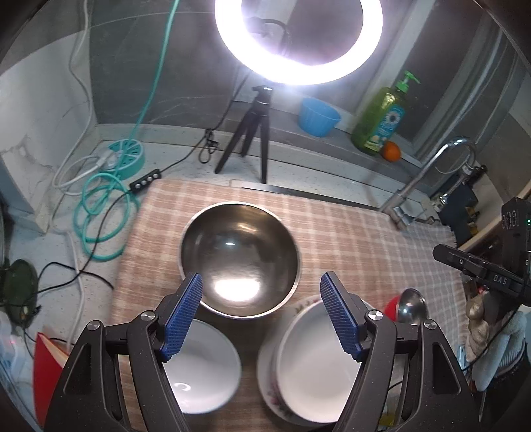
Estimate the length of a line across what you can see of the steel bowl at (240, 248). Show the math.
Real size ≈ 13.8 cm
Edge pixels: (180, 256), (299, 264)
Size in the image = √((299 - 180)² + (264 - 256)²) = 119 px
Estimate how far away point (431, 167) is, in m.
0.332
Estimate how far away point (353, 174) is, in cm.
54.9
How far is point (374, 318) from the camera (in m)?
0.067
